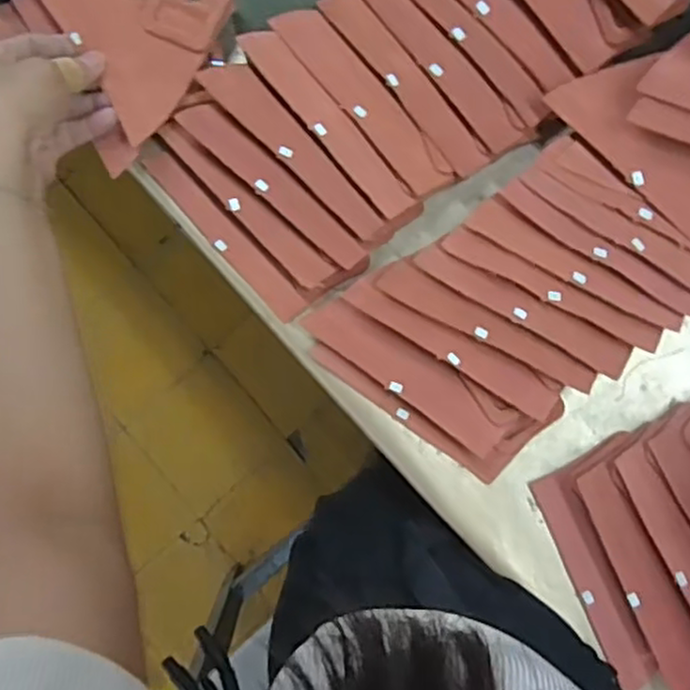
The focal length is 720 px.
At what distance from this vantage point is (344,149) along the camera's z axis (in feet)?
1.453

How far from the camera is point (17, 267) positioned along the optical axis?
379mm

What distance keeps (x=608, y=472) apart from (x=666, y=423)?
0.151 ft

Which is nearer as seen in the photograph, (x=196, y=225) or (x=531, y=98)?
(x=531, y=98)

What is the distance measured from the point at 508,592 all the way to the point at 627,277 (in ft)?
0.678

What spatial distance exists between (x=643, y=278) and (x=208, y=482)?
3.077ft

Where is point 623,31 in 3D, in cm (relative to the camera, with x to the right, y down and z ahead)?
(16.4, -18.5, 42.1)

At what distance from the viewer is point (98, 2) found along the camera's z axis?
1.518 feet

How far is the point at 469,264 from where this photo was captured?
425 mm

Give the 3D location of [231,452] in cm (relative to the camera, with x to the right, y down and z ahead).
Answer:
(-19.1, 18.2, 121.9)

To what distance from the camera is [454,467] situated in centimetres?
46.6

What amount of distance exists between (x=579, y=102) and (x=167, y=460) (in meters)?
0.979

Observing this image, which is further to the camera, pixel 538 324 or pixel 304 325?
pixel 304 325

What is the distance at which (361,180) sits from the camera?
1.457ft

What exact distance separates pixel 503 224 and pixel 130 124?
246mm

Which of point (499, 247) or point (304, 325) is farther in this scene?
point (304, 325)

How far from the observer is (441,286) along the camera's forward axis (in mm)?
429

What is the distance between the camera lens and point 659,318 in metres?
0.426

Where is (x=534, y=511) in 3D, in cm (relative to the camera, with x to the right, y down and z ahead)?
(12.2, 10.7, 46.0)

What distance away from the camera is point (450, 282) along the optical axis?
428mm

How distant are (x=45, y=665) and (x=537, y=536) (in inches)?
12.64
